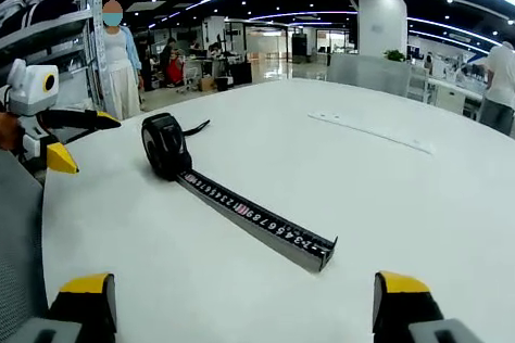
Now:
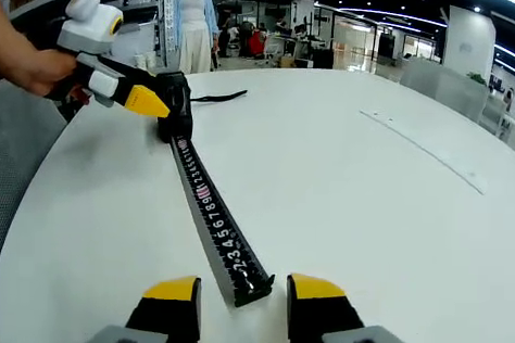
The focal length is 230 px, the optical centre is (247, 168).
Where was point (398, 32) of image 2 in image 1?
[309, 28]
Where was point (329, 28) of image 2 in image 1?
[242, 40]
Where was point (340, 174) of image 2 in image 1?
[323, 168]
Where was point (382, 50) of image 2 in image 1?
[296, 50]
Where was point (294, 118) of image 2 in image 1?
[263, 135]
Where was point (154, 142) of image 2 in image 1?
[156, 181]
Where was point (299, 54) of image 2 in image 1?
[217, 73]
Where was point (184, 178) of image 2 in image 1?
[215, 204]
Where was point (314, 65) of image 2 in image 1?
[234, 80]
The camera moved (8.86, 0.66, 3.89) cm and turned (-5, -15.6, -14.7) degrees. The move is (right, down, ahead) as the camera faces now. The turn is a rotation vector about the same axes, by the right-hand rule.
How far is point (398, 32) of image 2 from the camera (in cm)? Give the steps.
In image 1: (309, 28)
Lens distortion: too large to triangulate
Depth ≈ 445.6 cm
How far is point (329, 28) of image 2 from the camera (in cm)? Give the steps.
In image 1: (242, 40)
Lens distortion: too large to triangulate
Depth ≈ 473.6 cm
